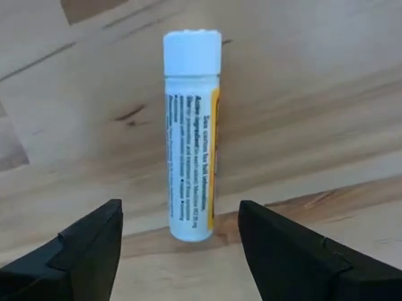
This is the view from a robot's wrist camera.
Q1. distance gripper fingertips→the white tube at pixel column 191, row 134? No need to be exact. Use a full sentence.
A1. The white tube at pixel column 191, row 134 lies roughly 3 centimetres from the fingertips.

